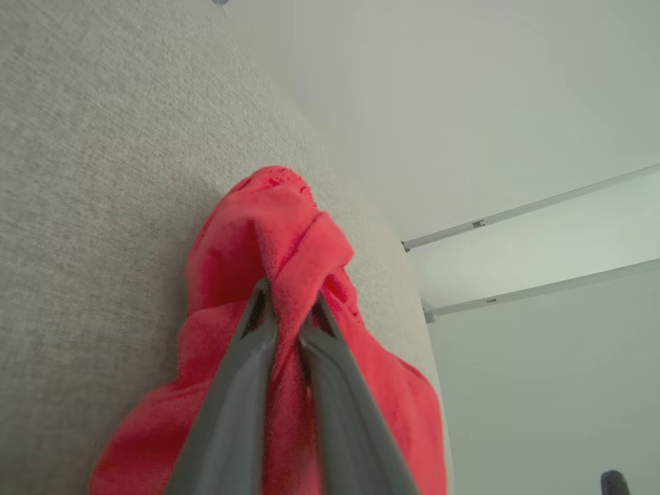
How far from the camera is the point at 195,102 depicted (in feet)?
0.613

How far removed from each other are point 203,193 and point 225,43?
0.152 meters

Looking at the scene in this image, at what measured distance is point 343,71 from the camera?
27.53 inches

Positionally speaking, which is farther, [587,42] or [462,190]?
[462,190]

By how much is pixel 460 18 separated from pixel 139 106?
2.216 ft

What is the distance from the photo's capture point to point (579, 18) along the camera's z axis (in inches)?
25.64

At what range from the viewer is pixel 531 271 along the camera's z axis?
129.3 cm

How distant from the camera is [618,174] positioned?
41.18 inches

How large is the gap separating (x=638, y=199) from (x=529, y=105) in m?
0.606

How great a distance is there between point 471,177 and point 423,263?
1.648 ft

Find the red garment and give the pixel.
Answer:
(267, 227)

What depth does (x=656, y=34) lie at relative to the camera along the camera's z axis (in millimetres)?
684

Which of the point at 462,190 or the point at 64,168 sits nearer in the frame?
the point at 64,168

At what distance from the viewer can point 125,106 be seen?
139mm

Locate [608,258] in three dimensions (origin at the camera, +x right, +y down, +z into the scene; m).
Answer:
(0.944, 0.040, 1.214)

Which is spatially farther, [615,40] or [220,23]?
[615,40]

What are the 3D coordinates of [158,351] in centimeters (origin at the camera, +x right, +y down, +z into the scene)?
(-6.5, 4.0, 12.0)

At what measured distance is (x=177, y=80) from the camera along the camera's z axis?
0.580 feet
